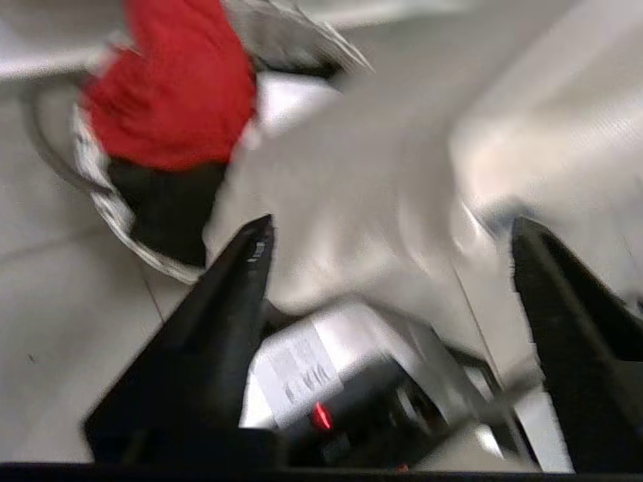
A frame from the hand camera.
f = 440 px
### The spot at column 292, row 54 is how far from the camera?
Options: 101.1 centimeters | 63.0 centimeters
63.0 centimeters

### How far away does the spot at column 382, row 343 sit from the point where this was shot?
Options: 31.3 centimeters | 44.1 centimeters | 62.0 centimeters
62.0 centimeters

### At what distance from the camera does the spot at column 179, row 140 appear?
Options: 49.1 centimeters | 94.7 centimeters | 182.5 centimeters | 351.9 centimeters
49.1 centimeters

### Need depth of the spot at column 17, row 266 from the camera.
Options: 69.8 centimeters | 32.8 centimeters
69.8 centimeters

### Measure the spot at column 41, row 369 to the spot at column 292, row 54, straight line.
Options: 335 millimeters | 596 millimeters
596 millimeters

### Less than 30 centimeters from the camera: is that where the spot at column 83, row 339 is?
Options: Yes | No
No

